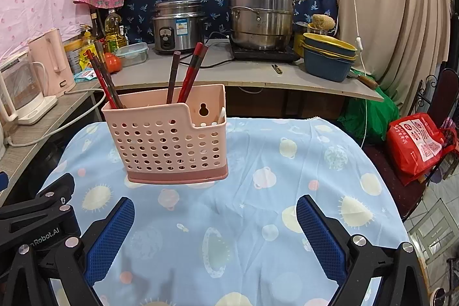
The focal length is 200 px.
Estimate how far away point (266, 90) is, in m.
0.732
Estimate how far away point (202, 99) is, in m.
0.321
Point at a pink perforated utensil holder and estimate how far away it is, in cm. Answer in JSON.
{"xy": [163, 145], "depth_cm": 29.4}
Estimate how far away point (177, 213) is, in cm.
29.2
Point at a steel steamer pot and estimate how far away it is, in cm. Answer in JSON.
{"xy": [262, 0], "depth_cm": 59.3}
